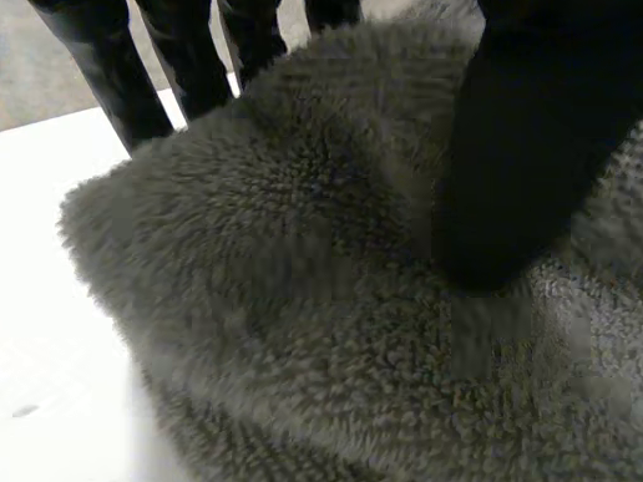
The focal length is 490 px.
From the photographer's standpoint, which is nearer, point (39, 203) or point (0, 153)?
point (39, 203)

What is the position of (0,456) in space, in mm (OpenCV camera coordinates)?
(-98, 66, 150)

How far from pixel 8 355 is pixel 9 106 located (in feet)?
1.946

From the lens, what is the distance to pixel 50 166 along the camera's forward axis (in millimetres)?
443

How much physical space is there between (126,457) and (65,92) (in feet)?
2.145

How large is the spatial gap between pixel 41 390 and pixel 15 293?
90 mm

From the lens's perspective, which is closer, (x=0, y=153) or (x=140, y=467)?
(x=140, y=467)

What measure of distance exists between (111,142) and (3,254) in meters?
0.211

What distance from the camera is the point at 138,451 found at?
140mm

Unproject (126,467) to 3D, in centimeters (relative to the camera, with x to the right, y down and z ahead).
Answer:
(-5.4, 6.3, 13.7)

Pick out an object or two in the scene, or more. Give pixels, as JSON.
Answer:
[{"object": "towel", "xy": [308, 314]}]

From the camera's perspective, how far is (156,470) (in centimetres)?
13.4

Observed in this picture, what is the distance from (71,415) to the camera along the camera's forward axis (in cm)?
15.9

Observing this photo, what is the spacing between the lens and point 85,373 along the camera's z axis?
0.176 metres

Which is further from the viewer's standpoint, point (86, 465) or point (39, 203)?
point (39, 203)

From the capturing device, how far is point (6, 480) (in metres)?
0.142

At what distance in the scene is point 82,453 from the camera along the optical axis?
0.145 meters

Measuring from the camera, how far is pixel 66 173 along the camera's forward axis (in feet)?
1.330
